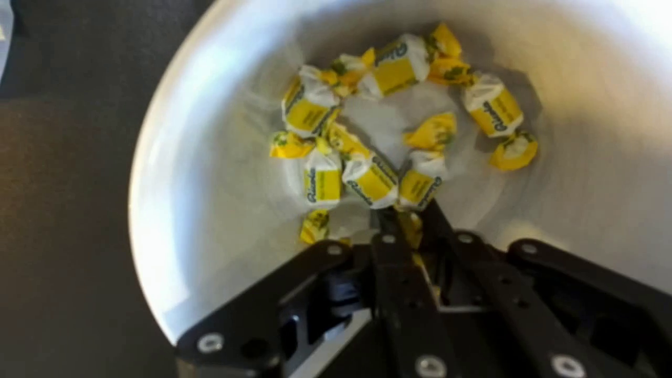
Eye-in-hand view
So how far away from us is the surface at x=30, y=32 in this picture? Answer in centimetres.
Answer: 14 centimeters
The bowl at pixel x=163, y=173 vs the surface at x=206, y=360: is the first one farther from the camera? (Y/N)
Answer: Y
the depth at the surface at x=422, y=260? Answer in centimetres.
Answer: 15 centimeters
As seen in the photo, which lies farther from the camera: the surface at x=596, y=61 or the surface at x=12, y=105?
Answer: the surface at x=12, y=105
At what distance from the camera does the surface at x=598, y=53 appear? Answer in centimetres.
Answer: 11 centimeters
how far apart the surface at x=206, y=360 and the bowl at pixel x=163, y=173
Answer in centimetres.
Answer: 6 centimeters
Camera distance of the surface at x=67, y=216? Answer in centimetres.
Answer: 18 centimeters
